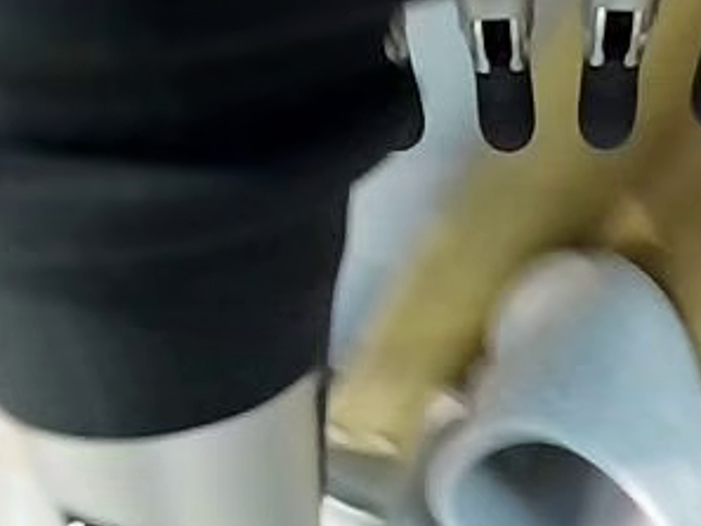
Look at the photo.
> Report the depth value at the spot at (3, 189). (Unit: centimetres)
~5 cm
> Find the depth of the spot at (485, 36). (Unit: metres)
~0.15 m
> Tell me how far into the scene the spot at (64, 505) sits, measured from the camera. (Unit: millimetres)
~65 mm
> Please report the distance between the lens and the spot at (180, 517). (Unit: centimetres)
~6 cm
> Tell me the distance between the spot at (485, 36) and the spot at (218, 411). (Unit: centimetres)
~11 cm
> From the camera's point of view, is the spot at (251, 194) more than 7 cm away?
no
